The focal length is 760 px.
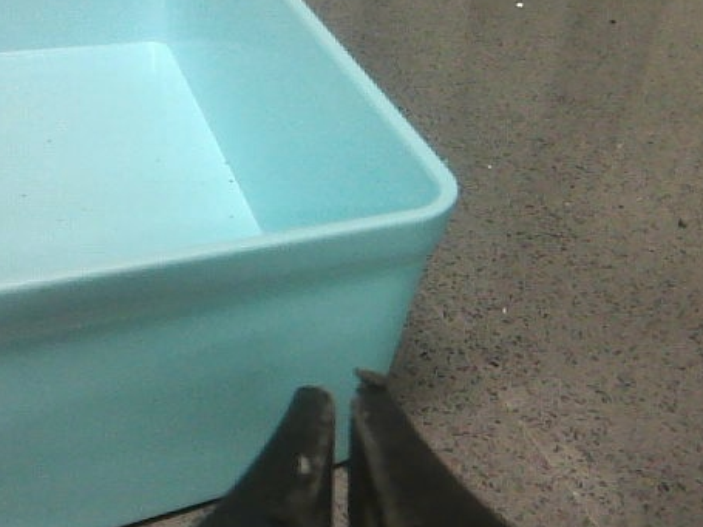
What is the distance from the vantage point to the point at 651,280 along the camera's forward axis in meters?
0.32

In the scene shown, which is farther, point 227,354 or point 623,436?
point 623,436

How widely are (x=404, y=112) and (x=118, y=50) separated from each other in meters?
0.16

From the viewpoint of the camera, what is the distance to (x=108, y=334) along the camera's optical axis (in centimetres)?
15.2

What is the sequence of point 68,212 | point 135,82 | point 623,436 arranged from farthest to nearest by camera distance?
point 135,82 → point 68,212 → point 623,436

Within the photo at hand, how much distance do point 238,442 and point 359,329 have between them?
0.04 metres

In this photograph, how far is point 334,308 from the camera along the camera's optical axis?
17.4cm

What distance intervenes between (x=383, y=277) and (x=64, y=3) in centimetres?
29.9

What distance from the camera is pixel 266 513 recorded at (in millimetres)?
74

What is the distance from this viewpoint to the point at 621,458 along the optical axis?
0.816ft

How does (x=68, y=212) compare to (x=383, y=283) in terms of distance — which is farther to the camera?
(x=68, y=212)

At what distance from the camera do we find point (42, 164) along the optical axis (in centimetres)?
32.7

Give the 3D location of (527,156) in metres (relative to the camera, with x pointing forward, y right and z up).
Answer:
(0.383, 0.088, 0.053)

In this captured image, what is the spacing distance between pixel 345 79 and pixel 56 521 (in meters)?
0.14

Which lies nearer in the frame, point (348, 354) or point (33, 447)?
point (33, 447)

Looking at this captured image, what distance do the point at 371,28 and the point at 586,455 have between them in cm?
31.5

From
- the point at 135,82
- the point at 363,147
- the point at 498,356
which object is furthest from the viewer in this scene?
the point at 135,82

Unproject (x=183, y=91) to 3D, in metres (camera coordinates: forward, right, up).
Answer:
(0.384, -0.085, 0.087)

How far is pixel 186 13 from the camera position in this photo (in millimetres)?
371

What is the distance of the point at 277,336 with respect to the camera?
0.567ft

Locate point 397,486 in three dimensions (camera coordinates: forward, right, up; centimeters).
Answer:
(8.3, 0.5, -2.4)

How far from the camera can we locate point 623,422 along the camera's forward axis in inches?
10.23

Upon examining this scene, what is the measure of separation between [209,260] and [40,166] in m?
0.21
